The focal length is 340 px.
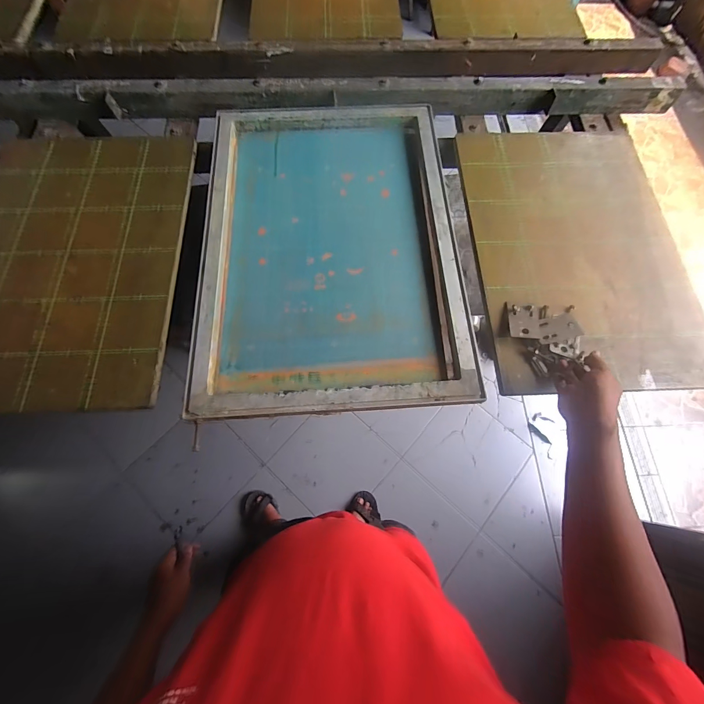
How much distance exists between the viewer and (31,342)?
22.56 inches

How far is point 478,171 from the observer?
0.714 metres

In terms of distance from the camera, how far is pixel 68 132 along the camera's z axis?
78.7 cm

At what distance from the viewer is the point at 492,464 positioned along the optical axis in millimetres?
1382

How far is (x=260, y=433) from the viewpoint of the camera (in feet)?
4.575

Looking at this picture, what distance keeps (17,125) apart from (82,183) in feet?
1.086

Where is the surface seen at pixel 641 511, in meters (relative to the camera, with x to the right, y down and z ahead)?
(1.171, 0.644, 1.341)

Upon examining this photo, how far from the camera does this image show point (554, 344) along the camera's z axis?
1.852 ft

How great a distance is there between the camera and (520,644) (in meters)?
1.123

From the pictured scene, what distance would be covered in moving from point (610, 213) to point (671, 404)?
1266mm

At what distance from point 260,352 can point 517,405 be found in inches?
49.20

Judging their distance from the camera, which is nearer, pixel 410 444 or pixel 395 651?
pixel 395 651

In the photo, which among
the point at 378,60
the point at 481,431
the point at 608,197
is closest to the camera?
the point at 608,197

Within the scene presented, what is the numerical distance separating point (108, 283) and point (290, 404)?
412 mm

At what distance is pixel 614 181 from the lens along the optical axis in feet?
2.292

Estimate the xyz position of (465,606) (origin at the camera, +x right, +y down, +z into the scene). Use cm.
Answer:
(40.4, 90.1, 118.4)

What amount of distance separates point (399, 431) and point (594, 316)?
94.5cm

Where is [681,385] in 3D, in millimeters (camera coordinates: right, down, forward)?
(555, 56, 558)

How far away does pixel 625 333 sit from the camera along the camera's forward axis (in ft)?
1.920

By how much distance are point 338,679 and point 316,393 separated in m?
0.349

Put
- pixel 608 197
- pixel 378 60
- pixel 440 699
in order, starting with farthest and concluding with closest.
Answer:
pixel 378 60 → pixel 608 197 → pixel 440 699

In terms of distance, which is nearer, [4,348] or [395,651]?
[395,651]

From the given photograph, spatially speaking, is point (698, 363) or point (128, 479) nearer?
point (698, 363)
